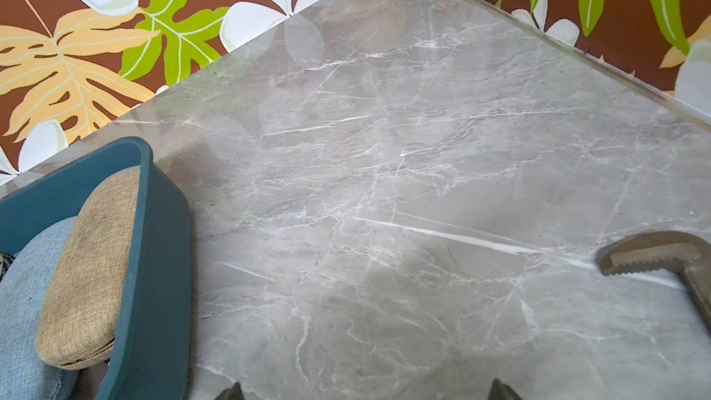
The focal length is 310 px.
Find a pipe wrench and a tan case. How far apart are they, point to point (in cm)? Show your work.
Pipe wrench: pixel (703, 299), depth ≈ 15.5 cm
Tan case: pixel (88, 271), depth ≈ 19.3 cm
Offset across the image ≈ 34.5 cm
Depth offset = 19.3 − 15.5 = 3.8 cm
Distance = √(offset across the image² + depth offset²) = √(34.5² + 3.8²) = 34.7 cm
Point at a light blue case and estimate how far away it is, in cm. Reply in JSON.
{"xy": [3, 361], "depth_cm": 18.3}
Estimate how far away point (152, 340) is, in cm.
18.3
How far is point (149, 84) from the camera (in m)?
0.489
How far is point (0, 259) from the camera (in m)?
0.244
